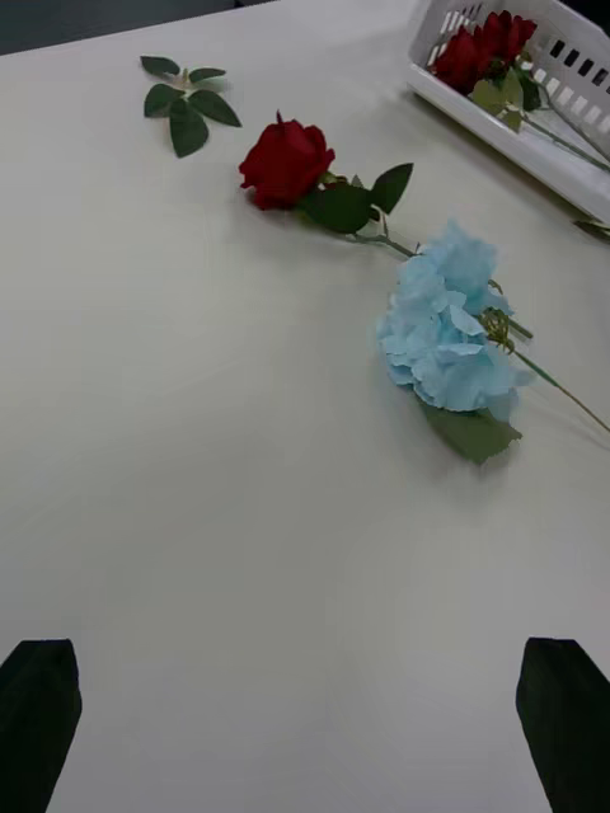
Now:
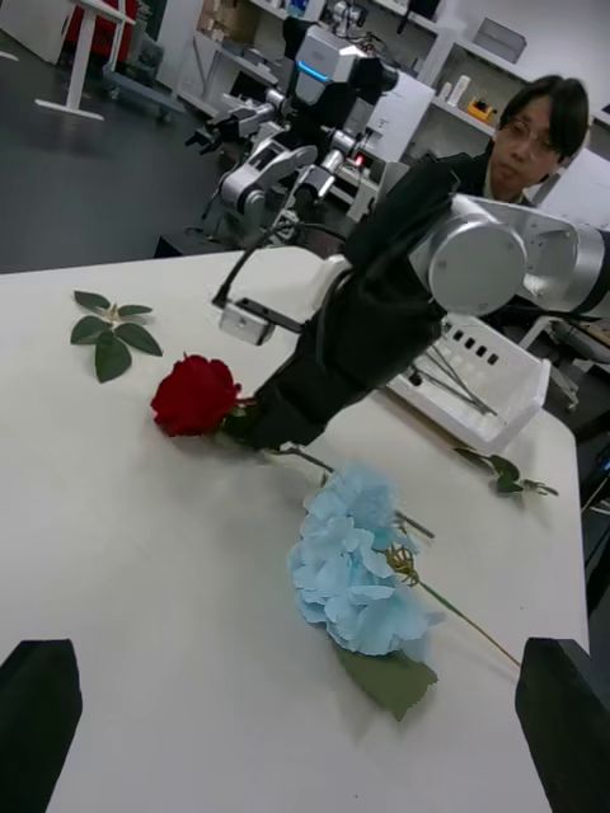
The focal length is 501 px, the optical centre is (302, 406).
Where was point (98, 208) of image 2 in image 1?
out of view
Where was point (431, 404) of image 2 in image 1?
[550, 166]
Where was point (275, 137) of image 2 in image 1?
out of view
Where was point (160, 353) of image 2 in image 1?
[239, 124]
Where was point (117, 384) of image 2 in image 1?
[197, 158]
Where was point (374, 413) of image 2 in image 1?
[479, 182]
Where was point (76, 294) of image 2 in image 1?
[143, 59]
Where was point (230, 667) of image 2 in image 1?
[321, 416]
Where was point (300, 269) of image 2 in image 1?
[398, 9]
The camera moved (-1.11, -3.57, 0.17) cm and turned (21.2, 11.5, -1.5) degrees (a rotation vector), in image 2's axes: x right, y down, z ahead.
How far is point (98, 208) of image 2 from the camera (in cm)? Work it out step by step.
In image 1: out of view, so can't triangulate
Depth by eye ≈ 282.3 cm
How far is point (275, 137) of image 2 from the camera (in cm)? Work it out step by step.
In image 1: out of view, so can't triangulate
Depth by eye ≈ 219.2 cm
